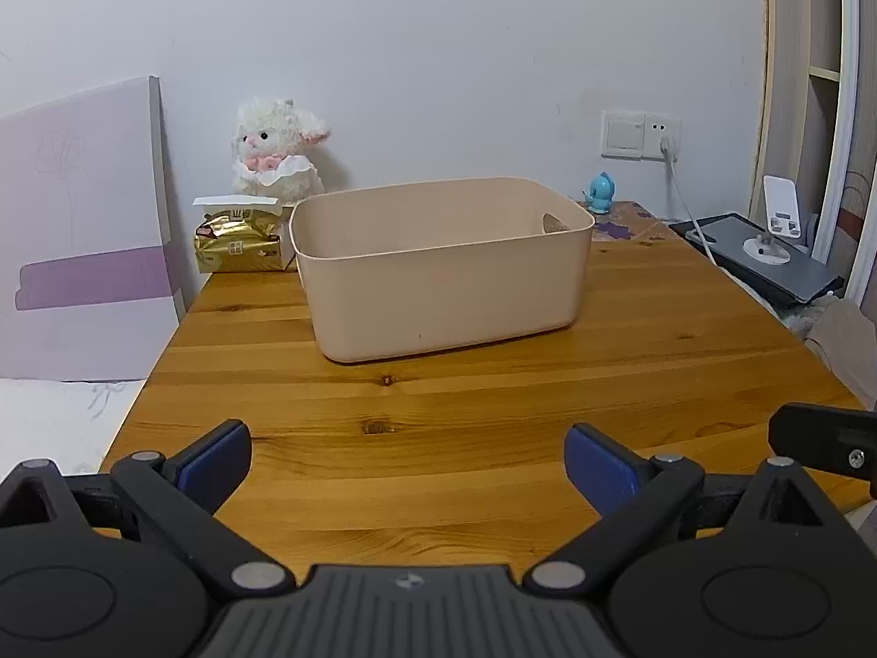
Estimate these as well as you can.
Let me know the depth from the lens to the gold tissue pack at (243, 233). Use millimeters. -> About 686 mm.
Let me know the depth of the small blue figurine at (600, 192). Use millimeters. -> About 835 mm.
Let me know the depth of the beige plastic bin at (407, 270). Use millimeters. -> About 435 mm.
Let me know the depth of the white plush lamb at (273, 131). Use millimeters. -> About 727 mm.
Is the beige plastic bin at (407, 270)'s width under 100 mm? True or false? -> False.
